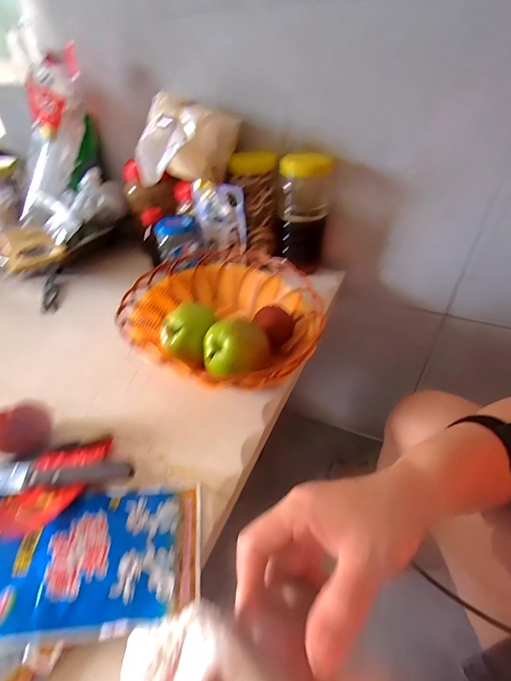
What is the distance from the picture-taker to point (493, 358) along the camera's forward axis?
59.6 cm

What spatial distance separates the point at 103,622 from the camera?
20.9cm

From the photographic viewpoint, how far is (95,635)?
0.673ft

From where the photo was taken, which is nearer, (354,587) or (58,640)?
(354,587)

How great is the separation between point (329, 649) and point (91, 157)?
781 millimetres

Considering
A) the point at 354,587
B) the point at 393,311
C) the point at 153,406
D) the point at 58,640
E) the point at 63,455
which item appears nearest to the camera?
the point at 354,587

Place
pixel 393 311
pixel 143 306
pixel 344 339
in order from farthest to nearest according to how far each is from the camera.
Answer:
pixel 344 339 > pixel 393 311 > pixel 143 306

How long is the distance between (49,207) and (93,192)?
0.246ft

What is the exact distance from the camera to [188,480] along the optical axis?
0.30 metres

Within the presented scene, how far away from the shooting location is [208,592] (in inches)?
23.08

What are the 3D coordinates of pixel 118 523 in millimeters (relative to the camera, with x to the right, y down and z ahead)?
(-103, 138, 252)

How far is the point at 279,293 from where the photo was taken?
42.4cm

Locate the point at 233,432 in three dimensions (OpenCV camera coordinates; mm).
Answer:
(-22, 93, 335)

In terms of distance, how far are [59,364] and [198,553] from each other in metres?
0.29

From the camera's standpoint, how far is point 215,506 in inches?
11.15

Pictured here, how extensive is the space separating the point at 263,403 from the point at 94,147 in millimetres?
604

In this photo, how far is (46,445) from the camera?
1.073 ft

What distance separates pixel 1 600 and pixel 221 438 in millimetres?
187

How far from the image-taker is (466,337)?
592 mm

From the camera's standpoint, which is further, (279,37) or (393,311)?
(393,311)

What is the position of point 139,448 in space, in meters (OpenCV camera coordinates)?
(-0.114, 0.106, 0.327)

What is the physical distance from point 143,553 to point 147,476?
0.07 meters

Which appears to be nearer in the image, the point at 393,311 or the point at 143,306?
the point at 143,306
